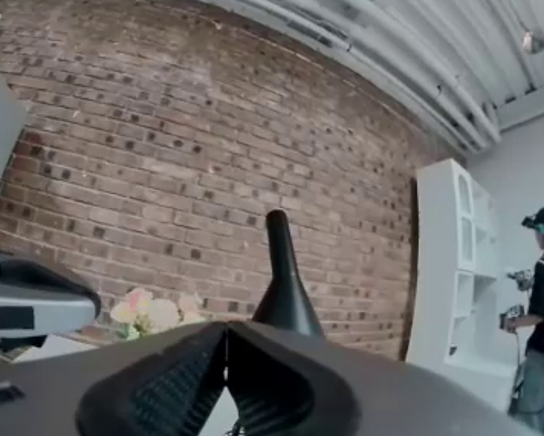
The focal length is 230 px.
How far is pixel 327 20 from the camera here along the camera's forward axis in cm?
110.9

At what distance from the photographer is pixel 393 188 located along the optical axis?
4.859ft

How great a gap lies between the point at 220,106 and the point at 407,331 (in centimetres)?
175.5

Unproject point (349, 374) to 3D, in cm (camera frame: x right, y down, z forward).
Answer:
(2.5, 4.8, 6.6)

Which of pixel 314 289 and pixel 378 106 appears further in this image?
pixel 378 106

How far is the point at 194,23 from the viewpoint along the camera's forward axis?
0.95 meters

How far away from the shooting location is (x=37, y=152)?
1.880 feet

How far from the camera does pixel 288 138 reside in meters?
1.11

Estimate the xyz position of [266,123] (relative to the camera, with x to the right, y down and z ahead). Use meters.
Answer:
(-0.017, -0.456, 1.061)

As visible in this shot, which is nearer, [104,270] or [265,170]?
[104,270]

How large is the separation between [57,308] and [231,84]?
1135 mm

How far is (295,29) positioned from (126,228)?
1.61 m

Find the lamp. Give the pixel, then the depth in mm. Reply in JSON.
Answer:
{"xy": [284, 277], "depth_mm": 394}

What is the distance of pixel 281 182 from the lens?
1056mm

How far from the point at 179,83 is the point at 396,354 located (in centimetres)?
197.5

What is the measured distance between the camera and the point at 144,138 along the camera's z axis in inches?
30.73

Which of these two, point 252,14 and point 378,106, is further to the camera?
point 378,106

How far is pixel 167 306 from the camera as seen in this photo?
40.0 cm
